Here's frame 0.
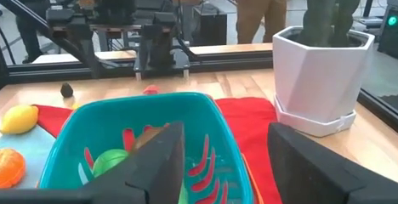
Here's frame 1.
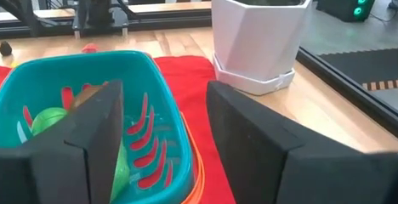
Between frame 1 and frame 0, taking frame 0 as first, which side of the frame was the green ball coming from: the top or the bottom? the bottom
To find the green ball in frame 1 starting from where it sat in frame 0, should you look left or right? left
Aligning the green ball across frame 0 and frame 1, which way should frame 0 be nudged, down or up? up
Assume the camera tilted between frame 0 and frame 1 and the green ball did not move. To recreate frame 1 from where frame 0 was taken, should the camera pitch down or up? down
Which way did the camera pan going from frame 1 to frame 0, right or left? left
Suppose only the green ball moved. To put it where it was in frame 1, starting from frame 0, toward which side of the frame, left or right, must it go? left
